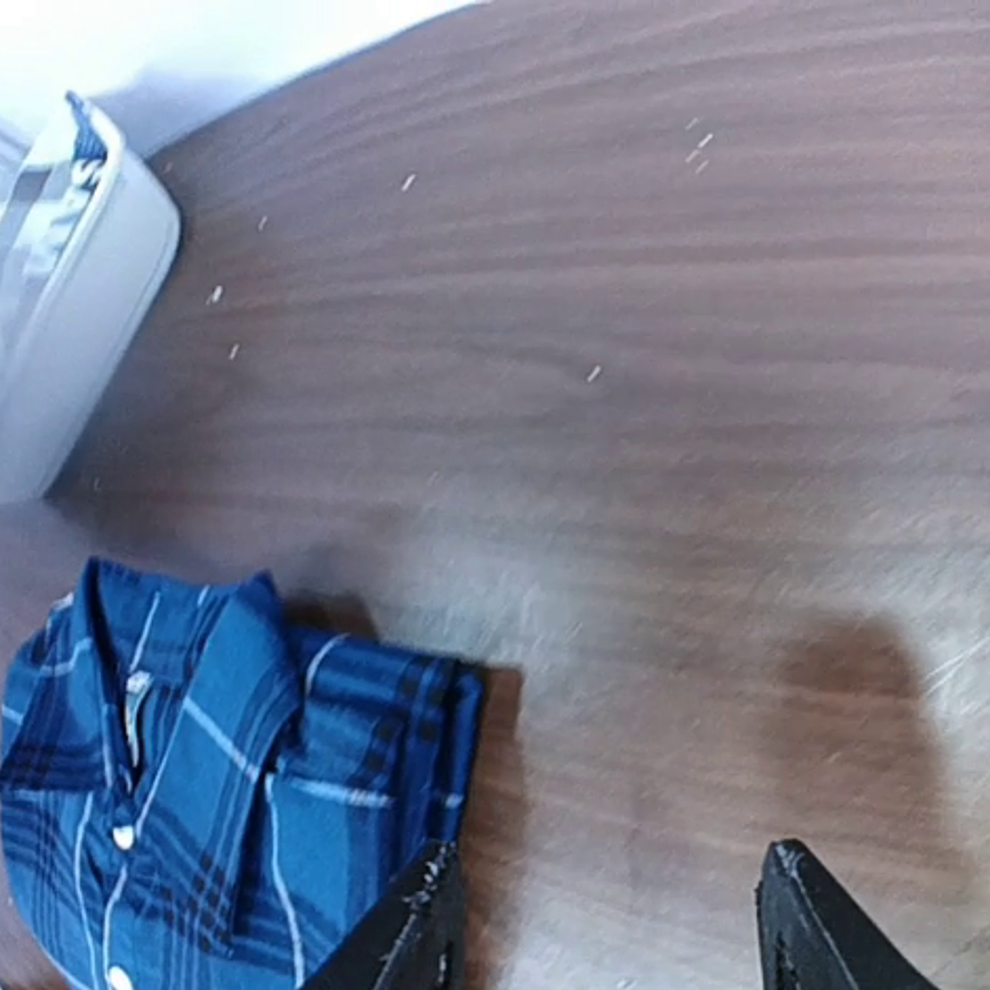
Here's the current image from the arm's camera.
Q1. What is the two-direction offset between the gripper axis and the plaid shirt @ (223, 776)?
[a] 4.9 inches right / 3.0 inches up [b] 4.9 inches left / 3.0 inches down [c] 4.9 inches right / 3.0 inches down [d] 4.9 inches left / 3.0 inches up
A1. [b]

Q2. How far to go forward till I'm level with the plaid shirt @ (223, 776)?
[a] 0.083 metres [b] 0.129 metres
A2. [a]

